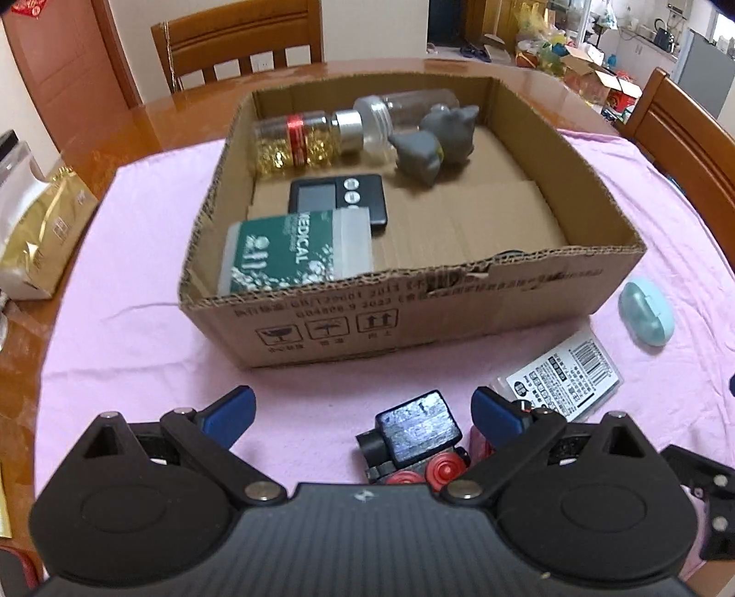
Based on this photo, what's the distance between pixel 425,154 and pixel 287,232? [m] Roughly is fine. Leave out the unit. Answer: 0.12
How far does the camera sit from pixel 421,304? [m] Roughly is fine. Leave out the unit. Answer: 0.16
Which one is more in the foreground, pixel 106,396 or pixel 528,64? Answer: pixel 106,396
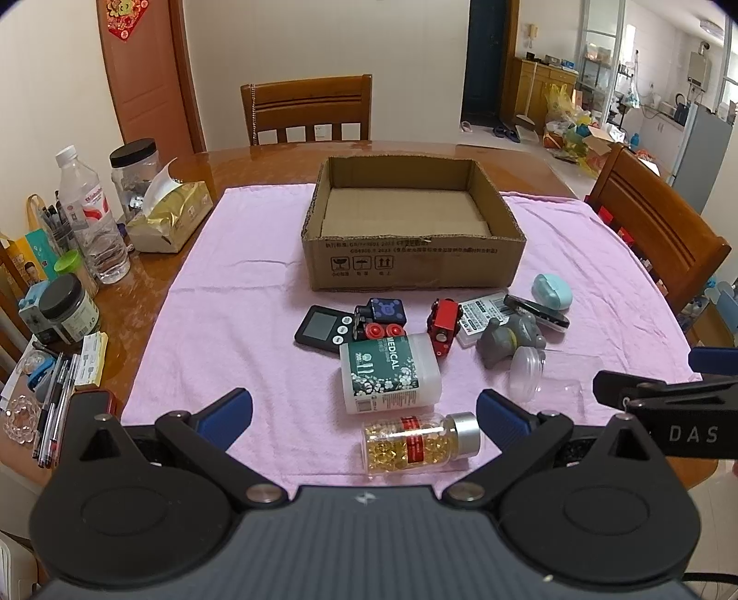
Based on this photo, what's the distance between pixel 229,427 and pixel 433,68? [m] Roughly is fine. Leave out the unit. Answer: 2.29
How far does the camera sit from pixel 430,62? [m] Roughly is fine. Leave out the unit. Answer: 1.70
Which one is more in the foreground, pixel 214,196 or pixel 433,68? Answer: pixel 214,196
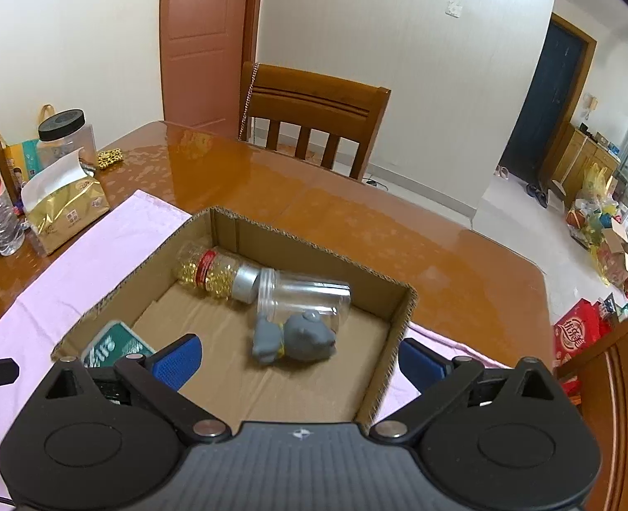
Based on this photo, what's the distance between pixel 346,155 and pixel 91,206? [m] Roughly is fine. Leave out the unit. Answer: 1.76
How far does the camera sit from pixel 277,365? [m] Roughly is fine. Leave out the unit. Answer: 0.28
Which one is more in the foreground, pixel 256,177 or pixel 91,206? Answer: pixel 91,206
